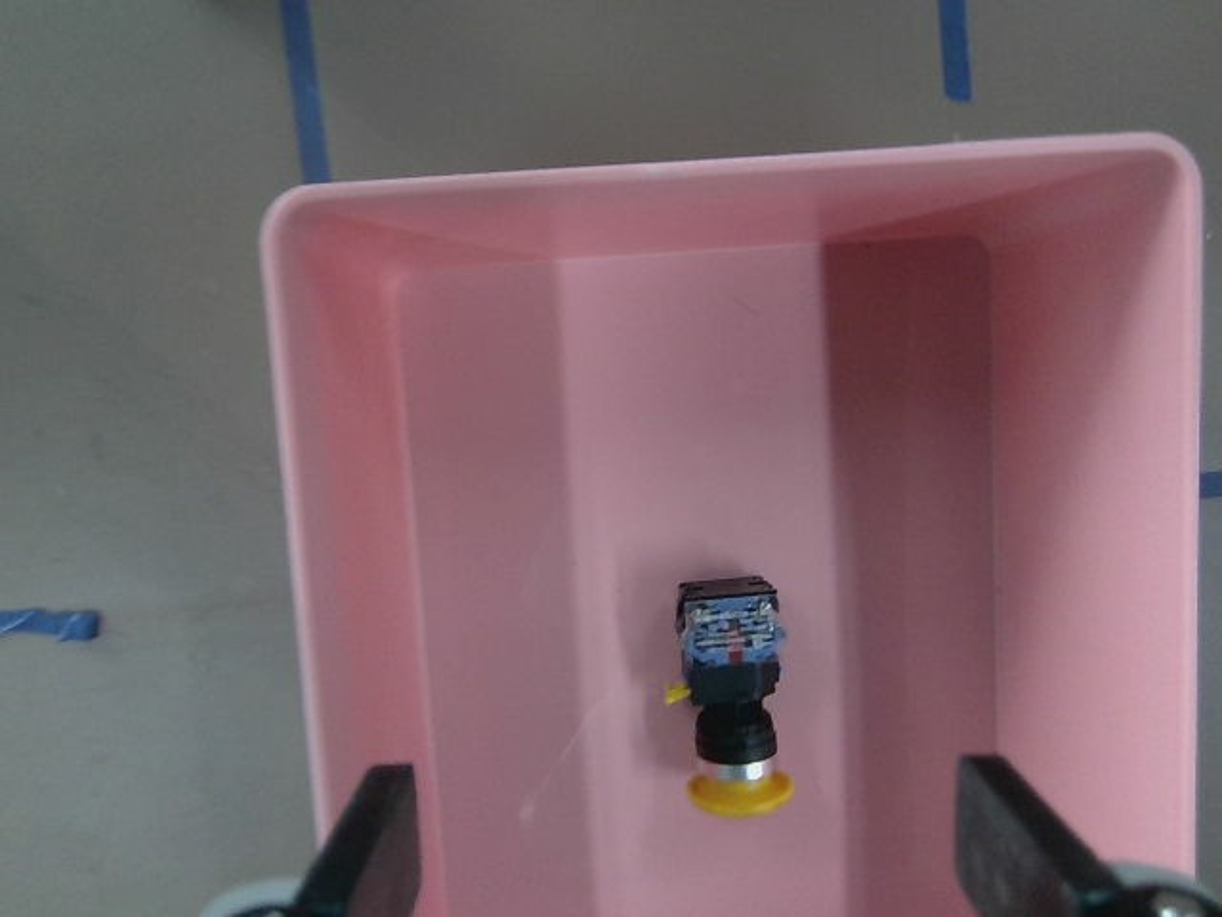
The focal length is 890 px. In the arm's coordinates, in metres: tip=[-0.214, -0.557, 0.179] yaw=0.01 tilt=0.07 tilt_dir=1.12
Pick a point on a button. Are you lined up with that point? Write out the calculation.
Button: at (737, 698)
Going straight down, the gripper lands at: (637, 597)
Error right in the picture ≈ 0.033 m
Error up in the picture ≈ -0.030 m
Picture right, in the arm's axes = (cos(yaw), sin(yaw)) = (cos(0.01), sin(0.01)) = (1.000, 0.010)
Picture up, in the arm's axes = (-sin(yaw), cos(yaw)) = (-0.010, 1.000)
Move = error right × picture right + error up × picture up = 0.033 × (1.000, 0.010) + (-0.030) × (-0.010, 1.000) = (0.033, -0.030) m
Goal = tip + move = (-0.214, -0.557) + (0.033, -0.030) = (-0.181, -0.587) m
Distance to move = √(0.033² + (-0.030)²) = 0.045 m
Lined up (within 0.02 m)? 0.045 ≥ 0.02, so no
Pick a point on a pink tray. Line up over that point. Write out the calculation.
Pink tray: at (344, 476)
Going straight down, the gripper lands at: (637, 597)
Error right in the picture ≈ -0.088 m
Error up in the picture ≈ 0.052 m
Picture right, in the arm's axes = (cos(yaw), sin(yaw)) = (cos(0.01), sin(0.01)) = (1.000, 0.010)
Picture up, in the arm's axes = (-sin(yaw), cos(yaw)) = (-0.010, 1.000)
Move = error right × picture right + error up × picture up = -0.088 × (1.000, 0.010) + 0.052 × (-0.010, 1.000) = (-0.089, 0.051) m
Goal = tip + move = (-0.214, -0.557) + (-0.089, 0.051) = (-0.303, -0.506) m
Distance to move = √((-0.089)² + 0.051²) = 0.103 m
Already lined up (within 0.02 m)? 0.103 ≥ 0.02, so no
